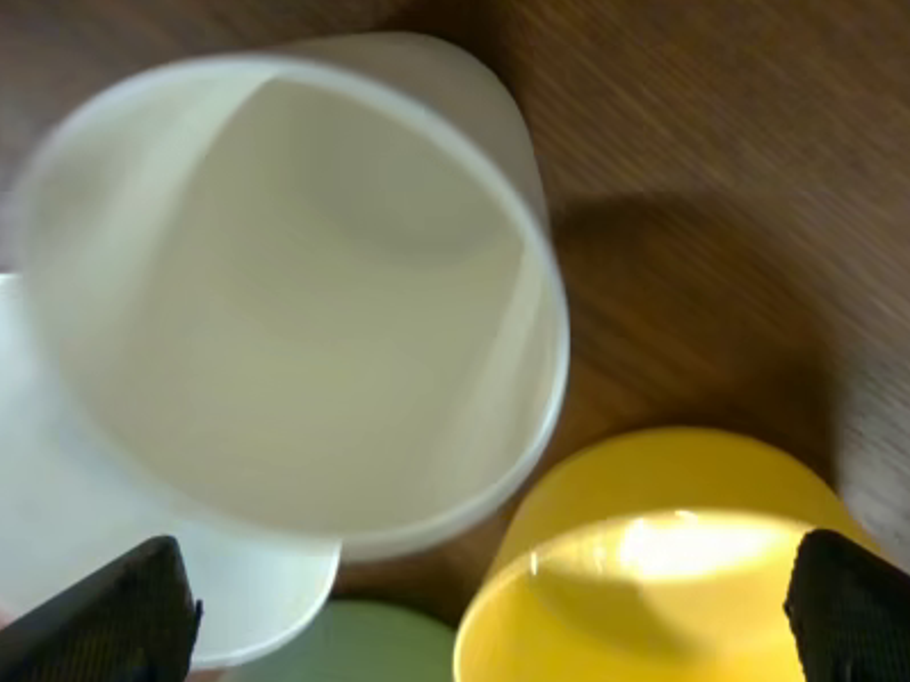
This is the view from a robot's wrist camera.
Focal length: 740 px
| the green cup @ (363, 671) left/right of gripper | left |
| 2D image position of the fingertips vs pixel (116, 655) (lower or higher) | higher |
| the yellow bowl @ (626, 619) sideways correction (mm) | 41 right |
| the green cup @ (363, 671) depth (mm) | 217 |
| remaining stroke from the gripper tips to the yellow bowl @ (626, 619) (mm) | 99 |
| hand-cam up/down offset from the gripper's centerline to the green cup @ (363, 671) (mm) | 118 down |
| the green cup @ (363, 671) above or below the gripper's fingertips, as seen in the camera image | below |
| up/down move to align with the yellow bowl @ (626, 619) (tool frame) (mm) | 120 down |
